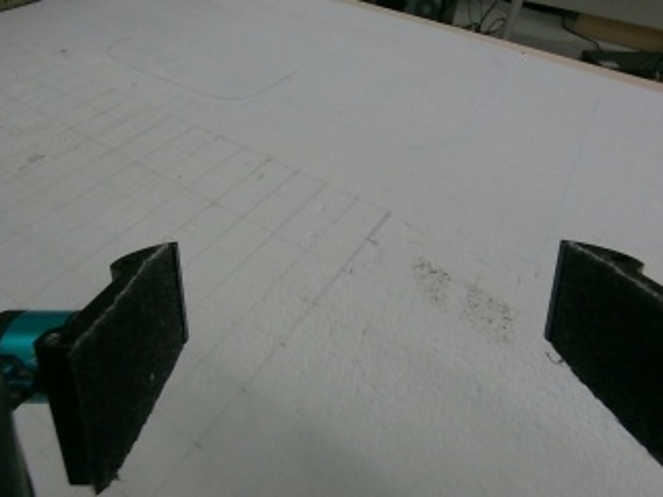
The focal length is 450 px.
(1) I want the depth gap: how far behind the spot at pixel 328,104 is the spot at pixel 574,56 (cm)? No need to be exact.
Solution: About 169 centimetres.
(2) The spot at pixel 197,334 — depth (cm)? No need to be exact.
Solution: About 18 centimetres.
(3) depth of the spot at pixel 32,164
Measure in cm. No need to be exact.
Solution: About 24 centimetres.
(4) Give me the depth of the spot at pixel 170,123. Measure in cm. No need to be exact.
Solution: About 28 centimetres.
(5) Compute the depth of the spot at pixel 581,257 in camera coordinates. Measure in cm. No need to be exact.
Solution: About 9 centimetres.
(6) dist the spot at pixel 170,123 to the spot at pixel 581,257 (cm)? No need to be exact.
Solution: About 25 centimetres.
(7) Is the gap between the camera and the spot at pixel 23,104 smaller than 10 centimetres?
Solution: No.
